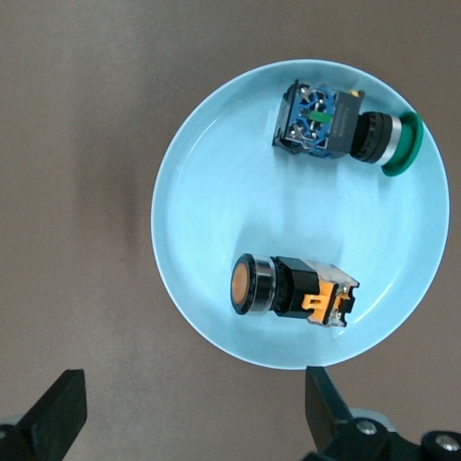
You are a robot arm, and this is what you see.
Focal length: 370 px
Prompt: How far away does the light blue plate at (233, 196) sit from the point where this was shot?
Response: 0.23 m

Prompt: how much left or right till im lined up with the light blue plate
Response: 0.02 m to the right

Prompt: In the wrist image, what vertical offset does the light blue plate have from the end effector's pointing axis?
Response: 0.08 m up

